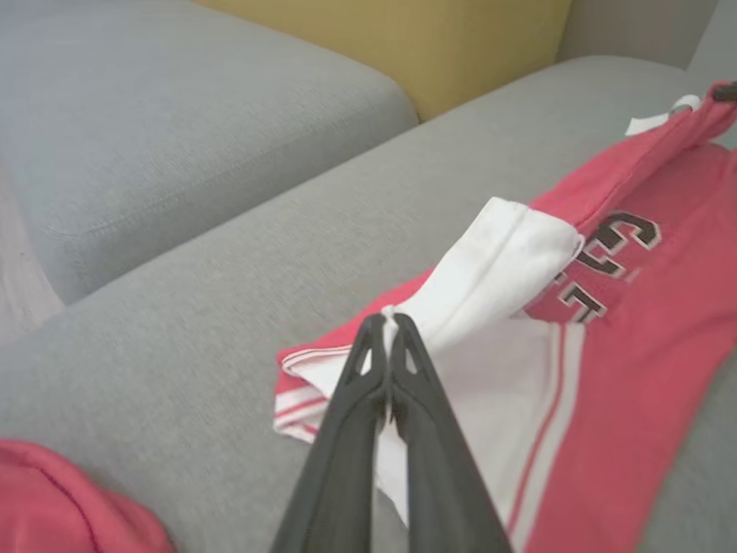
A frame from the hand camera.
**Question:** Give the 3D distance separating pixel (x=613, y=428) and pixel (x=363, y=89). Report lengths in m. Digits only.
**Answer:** 0.56

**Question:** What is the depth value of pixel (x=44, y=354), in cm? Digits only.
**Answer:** 26

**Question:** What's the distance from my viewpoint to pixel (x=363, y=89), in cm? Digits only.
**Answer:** 58

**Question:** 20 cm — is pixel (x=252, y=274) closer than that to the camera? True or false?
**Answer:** false

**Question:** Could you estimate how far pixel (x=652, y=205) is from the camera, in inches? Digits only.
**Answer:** 11

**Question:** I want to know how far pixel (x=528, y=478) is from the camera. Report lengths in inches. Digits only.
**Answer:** 6

